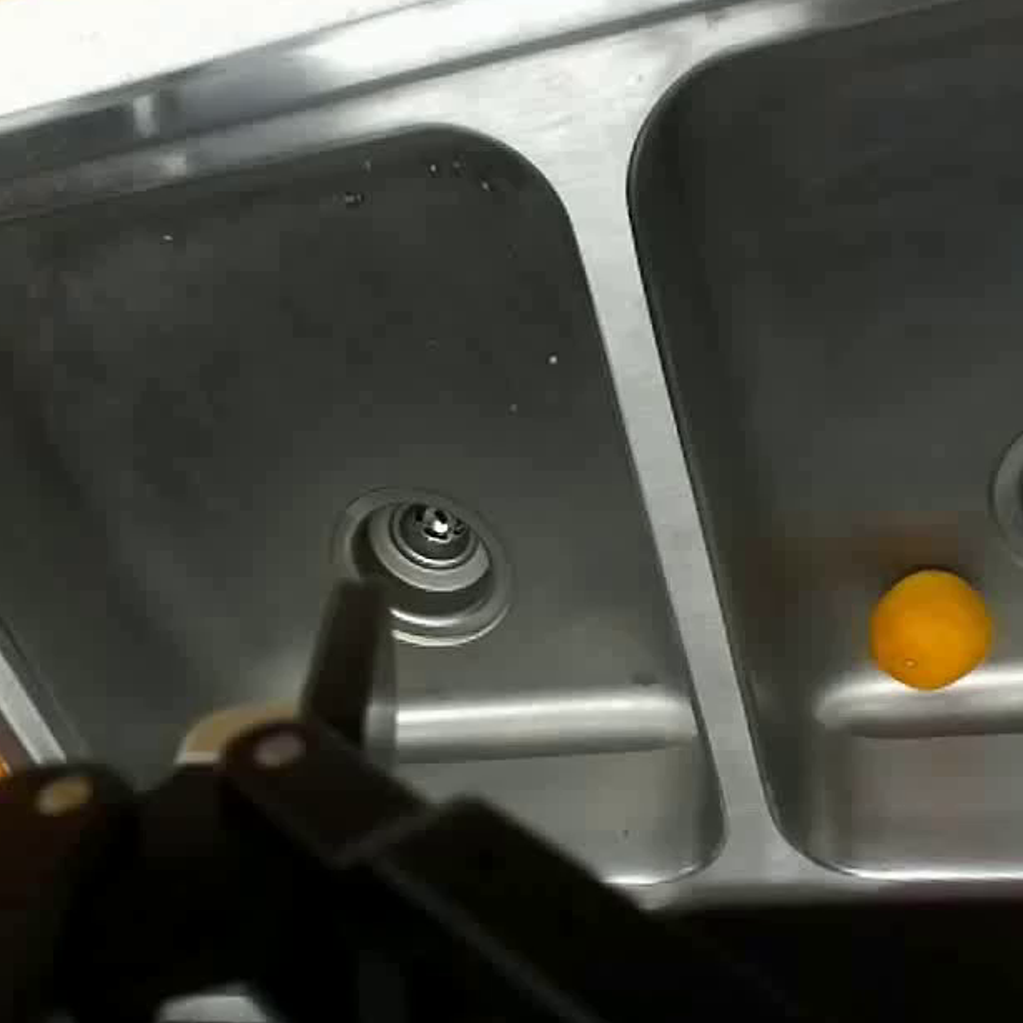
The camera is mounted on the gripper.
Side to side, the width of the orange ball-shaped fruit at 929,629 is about 5.9 cm.
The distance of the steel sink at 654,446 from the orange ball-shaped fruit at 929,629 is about 21.2 cm.
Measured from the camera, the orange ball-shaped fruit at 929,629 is 61.3 cm away.
